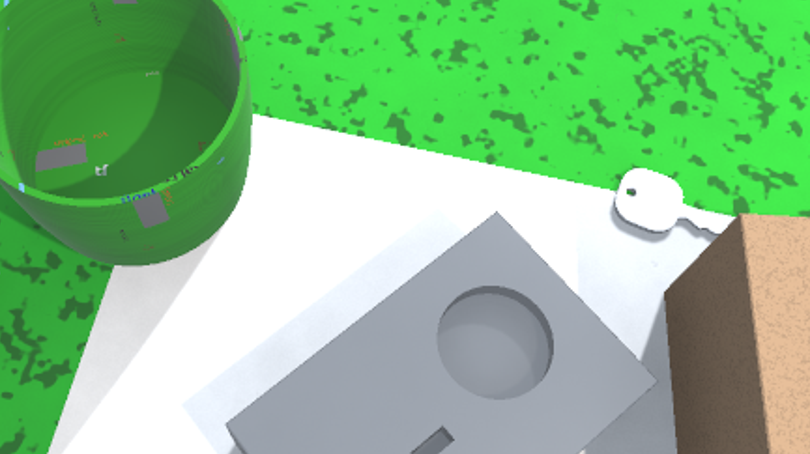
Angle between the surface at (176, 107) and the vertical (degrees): 90°
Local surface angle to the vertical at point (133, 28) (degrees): 5°
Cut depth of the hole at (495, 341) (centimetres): 0.8 cm
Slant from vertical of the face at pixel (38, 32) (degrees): 2°
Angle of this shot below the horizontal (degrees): 68°
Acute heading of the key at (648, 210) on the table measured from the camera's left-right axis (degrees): 22°
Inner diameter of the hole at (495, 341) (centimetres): 3.8 cm
